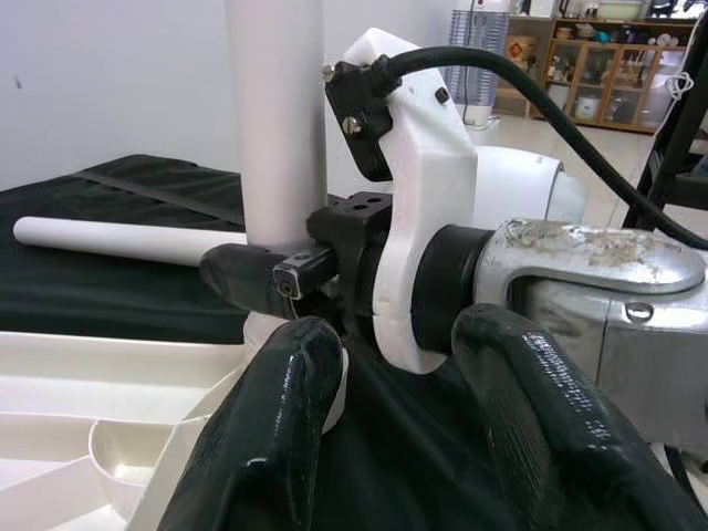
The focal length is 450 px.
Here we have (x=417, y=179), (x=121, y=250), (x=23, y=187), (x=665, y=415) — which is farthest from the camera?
(x=23, y=187)

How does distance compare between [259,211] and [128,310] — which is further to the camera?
[128,310]

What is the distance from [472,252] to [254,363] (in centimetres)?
8.3

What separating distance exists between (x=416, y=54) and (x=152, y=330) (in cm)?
21.6

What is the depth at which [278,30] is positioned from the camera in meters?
0.155

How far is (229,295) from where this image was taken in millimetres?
178

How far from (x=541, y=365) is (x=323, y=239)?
4.15 inches

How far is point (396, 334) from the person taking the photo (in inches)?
5.67

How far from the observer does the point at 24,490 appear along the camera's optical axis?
171mm

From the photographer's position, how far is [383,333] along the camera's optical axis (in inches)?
5.74

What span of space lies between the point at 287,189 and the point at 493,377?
4.80 inches

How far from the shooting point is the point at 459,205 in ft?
0.506

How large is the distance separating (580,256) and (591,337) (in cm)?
2.4

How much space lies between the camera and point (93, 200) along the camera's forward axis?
43.2cm

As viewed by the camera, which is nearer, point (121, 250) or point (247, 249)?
point (247, 249)

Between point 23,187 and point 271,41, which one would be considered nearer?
point 271,41

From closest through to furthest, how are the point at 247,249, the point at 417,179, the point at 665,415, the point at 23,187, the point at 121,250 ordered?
the point at 665,415 < the point at 417,179 < the point at 247,249 < the point at 121,250 < the point at 23,187

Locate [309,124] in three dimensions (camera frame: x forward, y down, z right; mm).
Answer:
(171, -56, -19)

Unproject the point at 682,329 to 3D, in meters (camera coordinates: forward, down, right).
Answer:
(0.108, 0.014, 0.079)

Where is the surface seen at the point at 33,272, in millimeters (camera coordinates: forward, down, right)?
(312, 2, -229)

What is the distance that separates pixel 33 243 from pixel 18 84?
21.2 cm

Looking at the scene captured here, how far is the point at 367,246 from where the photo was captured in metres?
0.149

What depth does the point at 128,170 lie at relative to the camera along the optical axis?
1.681 ft
